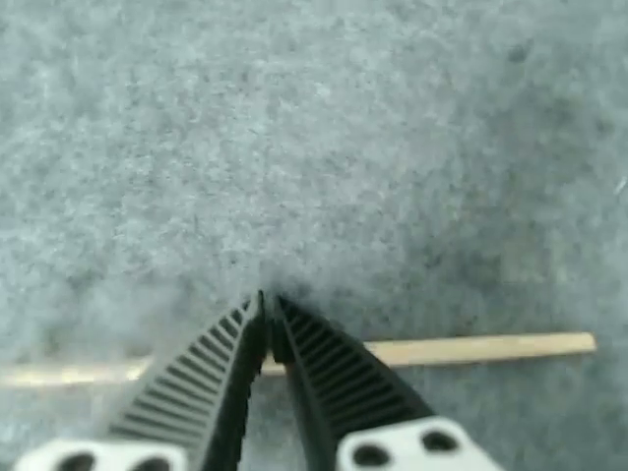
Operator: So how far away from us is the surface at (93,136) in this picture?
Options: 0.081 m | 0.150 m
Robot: 0.150 m
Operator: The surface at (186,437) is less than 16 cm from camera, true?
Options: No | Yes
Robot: Yes
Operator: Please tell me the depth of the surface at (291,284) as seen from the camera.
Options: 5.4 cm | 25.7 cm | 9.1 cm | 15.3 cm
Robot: 15.3 cm
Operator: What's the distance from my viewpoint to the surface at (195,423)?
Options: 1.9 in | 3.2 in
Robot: 3.2 in
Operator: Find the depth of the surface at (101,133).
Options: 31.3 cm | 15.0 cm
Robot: 15.0 cm
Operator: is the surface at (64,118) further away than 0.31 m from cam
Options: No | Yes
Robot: No
